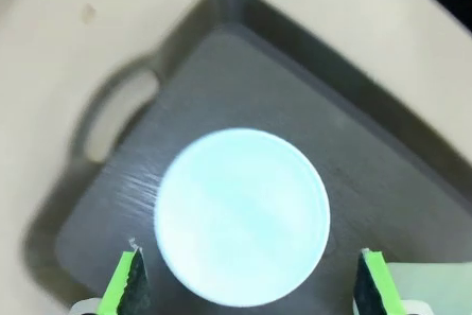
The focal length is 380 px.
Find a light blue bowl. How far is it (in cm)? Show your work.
Position in the image: (243, 205)
Endpoints: (242, 129), (242, 305)
Apparent size = 305 − 129 = 176 px
Actual size ≈ 11.4 cm
Distance from the camera = focal length × actual size / apparent size = 380 × 11.4 / 176 = 24.6 cm
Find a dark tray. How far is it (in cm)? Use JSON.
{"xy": [238, 65], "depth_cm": 31.4}
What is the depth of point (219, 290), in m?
0.234
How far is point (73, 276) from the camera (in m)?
0.271
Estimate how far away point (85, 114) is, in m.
0.259
